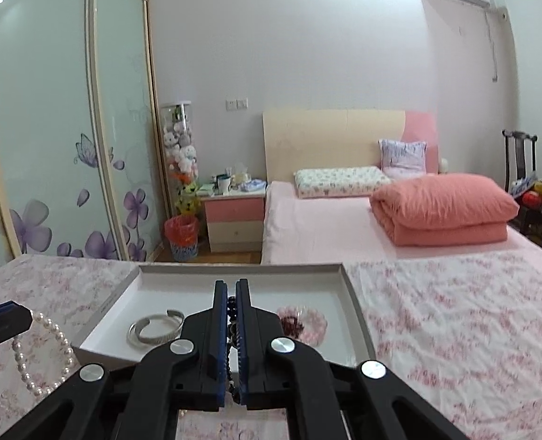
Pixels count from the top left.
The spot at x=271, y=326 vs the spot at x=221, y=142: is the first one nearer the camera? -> yes
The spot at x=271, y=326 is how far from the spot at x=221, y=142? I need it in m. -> 2.33
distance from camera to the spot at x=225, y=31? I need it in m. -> 1.99
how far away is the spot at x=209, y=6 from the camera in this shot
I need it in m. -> 1.91
